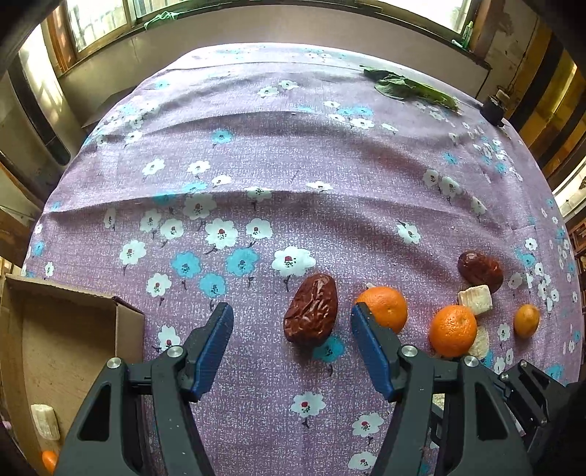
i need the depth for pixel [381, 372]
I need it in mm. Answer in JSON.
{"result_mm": 71}
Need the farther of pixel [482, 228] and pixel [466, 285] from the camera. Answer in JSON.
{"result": "pixel [482, 228]"}
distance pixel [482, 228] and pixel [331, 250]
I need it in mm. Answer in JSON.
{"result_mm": 174}
